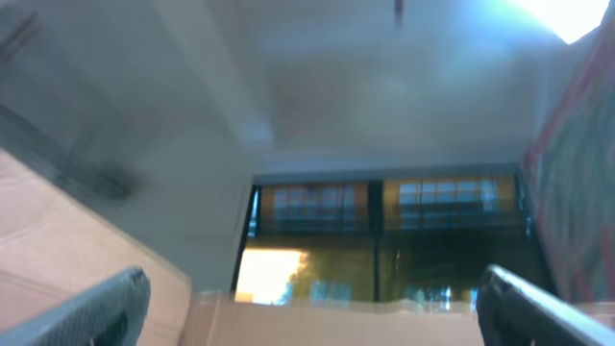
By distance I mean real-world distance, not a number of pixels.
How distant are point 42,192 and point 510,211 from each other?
2.192 m

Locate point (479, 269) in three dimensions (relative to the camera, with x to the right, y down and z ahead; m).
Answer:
(1.017, 0.569, 1.846)

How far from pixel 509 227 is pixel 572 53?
1002 millimetres

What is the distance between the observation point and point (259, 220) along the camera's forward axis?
2366mm

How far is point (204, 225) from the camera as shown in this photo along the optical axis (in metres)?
2.349

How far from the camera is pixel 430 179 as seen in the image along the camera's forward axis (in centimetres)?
211.3

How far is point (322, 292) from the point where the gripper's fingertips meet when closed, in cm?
209.8

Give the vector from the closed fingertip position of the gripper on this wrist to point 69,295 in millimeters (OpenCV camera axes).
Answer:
(-418, 180, 447)

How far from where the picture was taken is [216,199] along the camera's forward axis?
7.935 feet

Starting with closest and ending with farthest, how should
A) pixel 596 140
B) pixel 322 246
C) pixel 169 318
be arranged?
pixel 169 318 < pixel 596 140 < pixel 322 246

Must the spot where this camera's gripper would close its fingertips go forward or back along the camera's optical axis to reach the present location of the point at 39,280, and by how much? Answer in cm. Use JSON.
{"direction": "forward", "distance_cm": 40.4}

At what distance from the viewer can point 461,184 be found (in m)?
2.044

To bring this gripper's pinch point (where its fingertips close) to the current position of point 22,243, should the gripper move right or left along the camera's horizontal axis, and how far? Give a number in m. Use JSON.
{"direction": "left", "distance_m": 0.440}

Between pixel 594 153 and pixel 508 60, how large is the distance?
0.534 meters

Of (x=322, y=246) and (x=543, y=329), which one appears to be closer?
(x=543, y=329)

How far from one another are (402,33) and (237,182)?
159.4cm

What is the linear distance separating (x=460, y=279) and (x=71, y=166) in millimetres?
2716

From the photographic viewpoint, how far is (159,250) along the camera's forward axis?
2.335 metres

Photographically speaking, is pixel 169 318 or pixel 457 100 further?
pixel 457 100

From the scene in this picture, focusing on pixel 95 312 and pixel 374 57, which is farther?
pixel 374 57

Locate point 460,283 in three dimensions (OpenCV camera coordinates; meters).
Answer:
(0.910, 0.651, 1.851)

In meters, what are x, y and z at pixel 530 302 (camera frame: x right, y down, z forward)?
(0.050, 0.029, 0.069)

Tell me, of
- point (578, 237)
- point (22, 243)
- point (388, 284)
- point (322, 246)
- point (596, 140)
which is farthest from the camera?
point (322, 246)

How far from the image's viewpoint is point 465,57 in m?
1.412

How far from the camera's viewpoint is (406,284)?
6.353ft

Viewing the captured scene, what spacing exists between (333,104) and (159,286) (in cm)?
130.3

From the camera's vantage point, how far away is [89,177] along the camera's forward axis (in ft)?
7.458
